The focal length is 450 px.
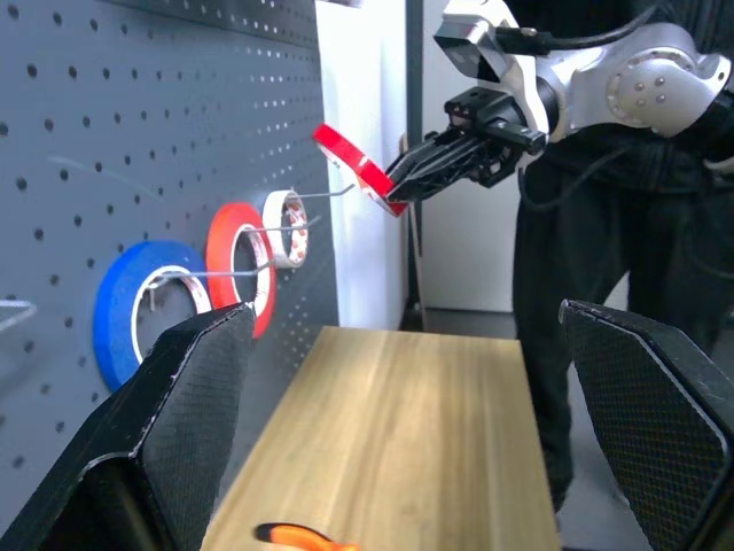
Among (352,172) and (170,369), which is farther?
(352,172)

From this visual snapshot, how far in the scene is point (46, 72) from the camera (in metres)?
0.225

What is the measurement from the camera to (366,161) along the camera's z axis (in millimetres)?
291

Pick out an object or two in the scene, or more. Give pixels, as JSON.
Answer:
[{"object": "hook", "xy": [345, 193]}]

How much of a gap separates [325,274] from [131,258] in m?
0.401

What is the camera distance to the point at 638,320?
0.268ft

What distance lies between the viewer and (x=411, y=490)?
1.330 ft

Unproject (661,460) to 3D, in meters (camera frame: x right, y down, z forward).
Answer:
(0.045, 0.028, 0.068)

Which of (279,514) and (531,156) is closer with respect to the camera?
(531,156)

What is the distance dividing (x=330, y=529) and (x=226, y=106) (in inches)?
14.60

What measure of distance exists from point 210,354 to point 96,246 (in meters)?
0.227

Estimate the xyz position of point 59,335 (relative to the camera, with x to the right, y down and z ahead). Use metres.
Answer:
(-0.166, 0.030, 0.243)

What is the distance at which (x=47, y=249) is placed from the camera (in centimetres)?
23.2

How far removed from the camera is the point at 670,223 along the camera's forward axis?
0.747 meters

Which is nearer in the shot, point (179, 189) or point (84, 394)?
point (84, 394)

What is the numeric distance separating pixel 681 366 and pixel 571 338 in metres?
0.034

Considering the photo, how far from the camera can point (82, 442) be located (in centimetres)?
5.9

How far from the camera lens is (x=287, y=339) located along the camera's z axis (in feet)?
1.781
